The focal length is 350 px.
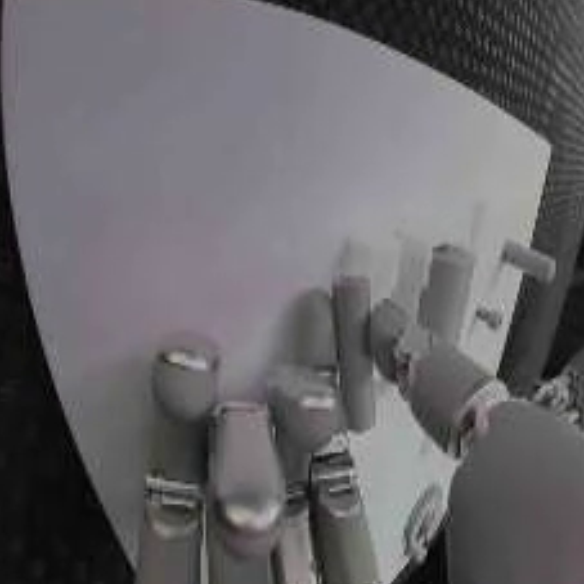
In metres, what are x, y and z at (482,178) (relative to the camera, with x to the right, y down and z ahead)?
(0.117, -0.064, 0.201)

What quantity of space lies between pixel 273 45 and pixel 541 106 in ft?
0.878

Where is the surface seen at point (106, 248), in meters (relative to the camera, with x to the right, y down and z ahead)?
(-0.050, -0.011, 0.092)

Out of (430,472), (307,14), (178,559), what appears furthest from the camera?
(430,472)

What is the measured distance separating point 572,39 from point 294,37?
343mm

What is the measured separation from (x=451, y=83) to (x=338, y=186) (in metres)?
0.085

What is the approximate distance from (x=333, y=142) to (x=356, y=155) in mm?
13

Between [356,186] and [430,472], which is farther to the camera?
[430,472]

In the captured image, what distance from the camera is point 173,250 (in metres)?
0.104

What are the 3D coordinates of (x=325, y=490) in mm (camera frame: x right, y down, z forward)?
(9, 50, 102)

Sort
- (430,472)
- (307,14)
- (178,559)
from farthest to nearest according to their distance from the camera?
(430,472), (307,14), (178,559)

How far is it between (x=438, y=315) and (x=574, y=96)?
0.341 m

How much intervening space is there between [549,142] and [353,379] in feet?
0.987

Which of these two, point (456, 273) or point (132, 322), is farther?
point (456, 273)

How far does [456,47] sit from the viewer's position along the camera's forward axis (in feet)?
0.523

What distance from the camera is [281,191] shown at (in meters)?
0.121

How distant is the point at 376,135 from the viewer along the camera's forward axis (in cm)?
14.0

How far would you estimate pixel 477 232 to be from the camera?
0.212 m

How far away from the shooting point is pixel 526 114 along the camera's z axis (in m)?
0.231

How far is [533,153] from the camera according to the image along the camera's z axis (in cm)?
24.8

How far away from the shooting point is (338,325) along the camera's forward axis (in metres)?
0.139

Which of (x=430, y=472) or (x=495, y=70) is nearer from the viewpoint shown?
(x=495, y=70)

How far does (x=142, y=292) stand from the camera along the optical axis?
100mm
